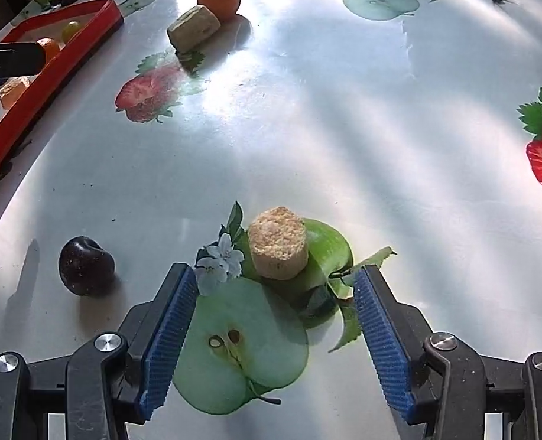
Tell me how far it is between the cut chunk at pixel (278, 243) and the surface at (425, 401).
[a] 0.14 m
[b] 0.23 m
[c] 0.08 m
c
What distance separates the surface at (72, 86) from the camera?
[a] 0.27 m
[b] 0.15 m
a
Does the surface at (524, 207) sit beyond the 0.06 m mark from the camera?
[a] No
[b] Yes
b
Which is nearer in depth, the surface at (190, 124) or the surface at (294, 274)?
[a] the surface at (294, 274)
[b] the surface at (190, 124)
a
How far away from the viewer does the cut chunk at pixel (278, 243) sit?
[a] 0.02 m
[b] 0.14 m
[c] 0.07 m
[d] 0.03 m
b
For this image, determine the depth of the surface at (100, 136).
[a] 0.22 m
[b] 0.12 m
a
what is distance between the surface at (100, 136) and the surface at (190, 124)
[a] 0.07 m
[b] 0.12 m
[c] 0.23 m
a
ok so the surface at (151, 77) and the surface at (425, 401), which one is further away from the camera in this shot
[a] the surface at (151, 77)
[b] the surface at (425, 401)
a
